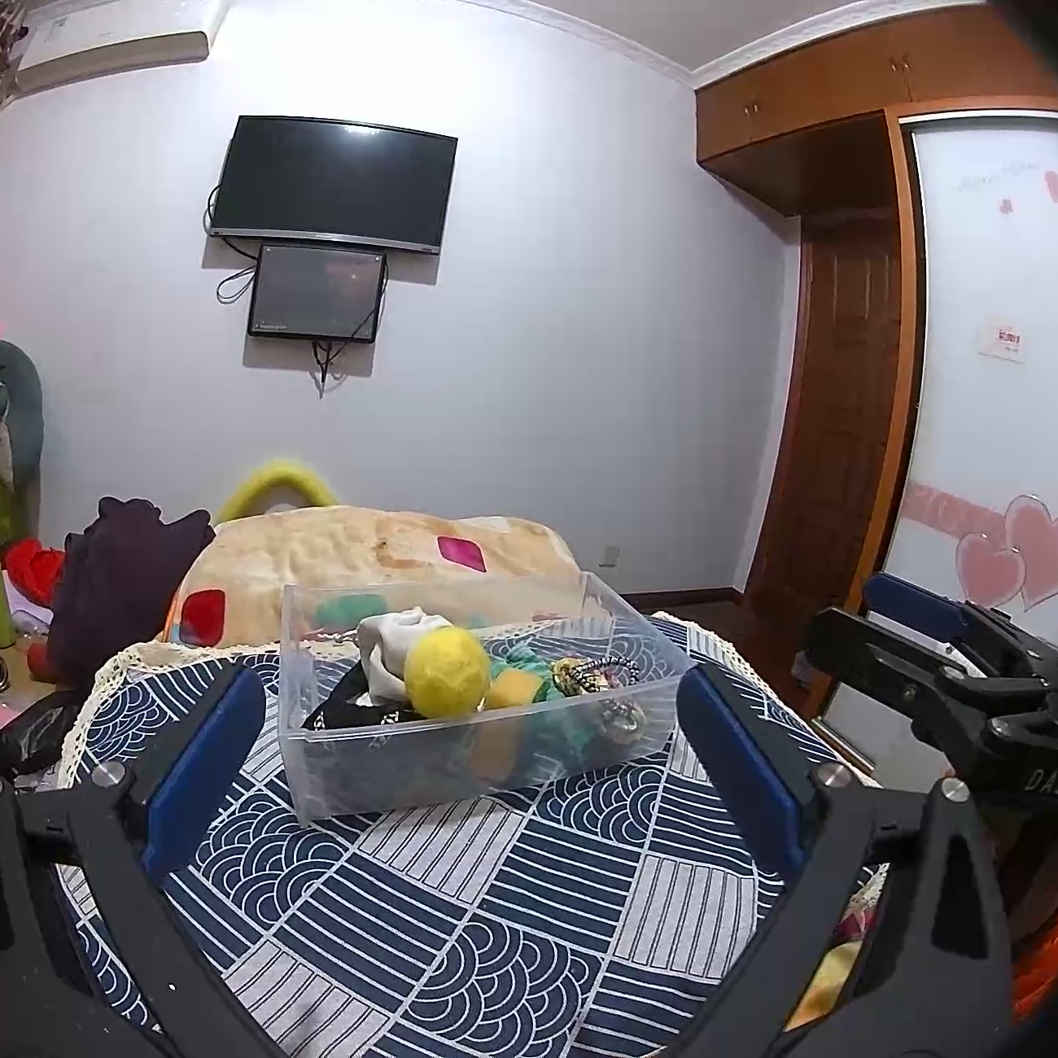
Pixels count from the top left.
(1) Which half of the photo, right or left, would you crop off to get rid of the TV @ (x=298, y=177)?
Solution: left
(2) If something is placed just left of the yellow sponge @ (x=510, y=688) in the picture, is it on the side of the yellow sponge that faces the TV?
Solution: yes
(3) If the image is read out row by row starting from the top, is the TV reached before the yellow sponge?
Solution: yes
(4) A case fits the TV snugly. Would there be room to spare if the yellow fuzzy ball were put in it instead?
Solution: yes
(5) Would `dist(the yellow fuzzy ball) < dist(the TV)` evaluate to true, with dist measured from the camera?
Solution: yes
